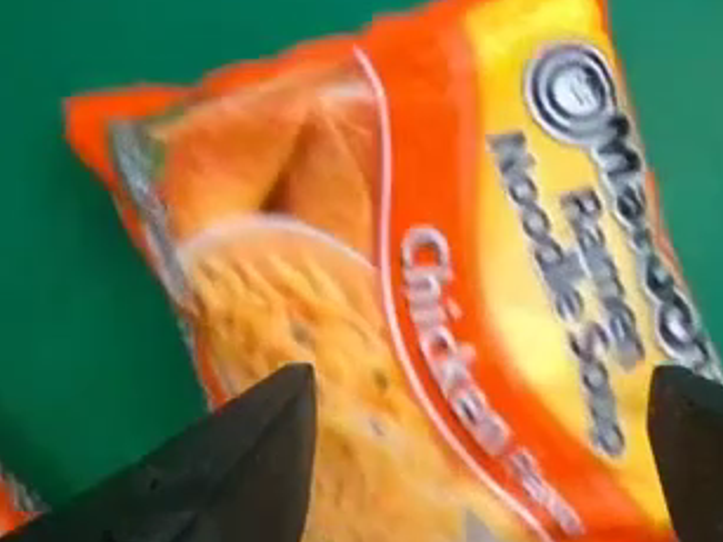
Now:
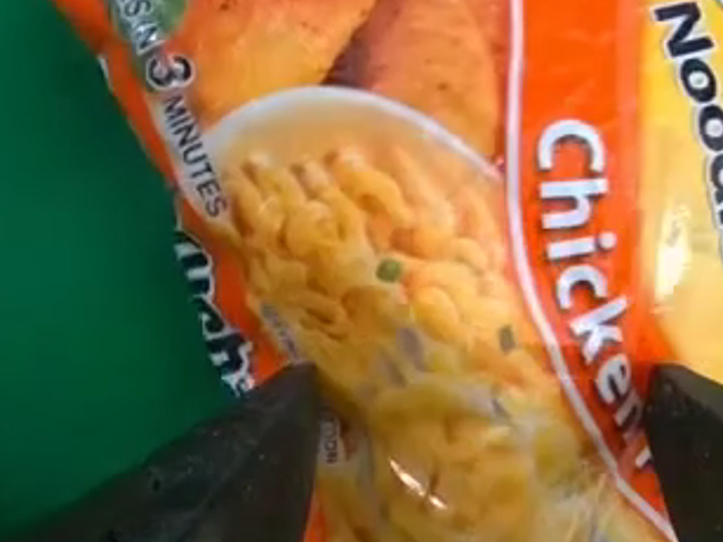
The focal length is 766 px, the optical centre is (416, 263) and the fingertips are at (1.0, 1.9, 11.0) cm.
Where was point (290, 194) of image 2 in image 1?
[235, 287]
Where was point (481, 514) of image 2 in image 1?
[374, 503]
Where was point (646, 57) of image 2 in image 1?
[482, 177]
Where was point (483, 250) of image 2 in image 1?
[366, 320]
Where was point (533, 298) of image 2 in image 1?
[402, 351]
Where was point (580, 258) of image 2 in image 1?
[435, 322]
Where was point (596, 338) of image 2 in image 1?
[450, 378]
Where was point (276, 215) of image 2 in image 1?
[225, 302]
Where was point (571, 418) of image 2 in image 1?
[435, 434]
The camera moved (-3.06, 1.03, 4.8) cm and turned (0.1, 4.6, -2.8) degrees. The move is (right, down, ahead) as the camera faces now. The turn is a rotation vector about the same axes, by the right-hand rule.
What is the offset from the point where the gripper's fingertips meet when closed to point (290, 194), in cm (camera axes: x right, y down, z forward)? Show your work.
Same point in image 1: (235, 287)
Lens distortion: small
Corrected for the turn = (235, 287) rotated by (-0.1, -4.6, 2.8) degrees = (168, 278)
Shift in x = 168 - 290 = -122 px
Pixels from centre = 168 - 416 = -248 px
Depth = (focal length * move right - pixels from centre * move ahead) / shift = (766 * (-3.06) - (-248) * 4.8) / (-122) = (-2343.96 - (-1190.4)) / (-122) = -1153.56 / (-122) = 9.5 cm
Right of the camera = (x - centre x) * depth / focal length = (290 - 416) * 9.5 / 766 = -1.6 cm
Down from the camera = (y - centre y) * depth / focal length = (194 - 263) * 9.5 / 766 = -0.9 cm
Offset = (right, down, depth) - fingertips = (-1.6, -0.9, 9.5) - (1.0, 1.9, 11.0) = (-2.6, -2.8, -1.5) cm
Is that point where the fingertips would close? no
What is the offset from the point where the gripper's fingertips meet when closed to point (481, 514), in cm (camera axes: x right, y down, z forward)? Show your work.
Same point in image 1: (374, 503)
Lens distortion: small
Corrected for the turn = (374, 503) rotated by (-0.1, -4.6, 2.8) degrees = (300, 503)
Shift in x = 300 - 481 = -181 px
Pixels from centre = 300 - 416 = -116 px
Depth = (focal length * move right - pixels from centre * move ahead) / shift = (766 * (-3.06) - (-116) * 4.8) / (-181) = (-2343.96 - (-556.8)) / (-181) = -1787.16 / (-181) = 9.9 cm
Right of the camera = (x - centre x) * depth / focal length = (481 - 416) * 9.9 / 766 = 0.8 cm
Down from the camera = (y - centre y) * depth / focal length = (514 - 263) * 9.9 / 766 = 3.2 cm
Offset = (right, down, depth) - fingertips = (0.8, 3.2, 9.9) - (1.0, 1.9, 11.0) = (-0.2, 1.3, -1.1) cm
Is that point where the fingertips would close? yes
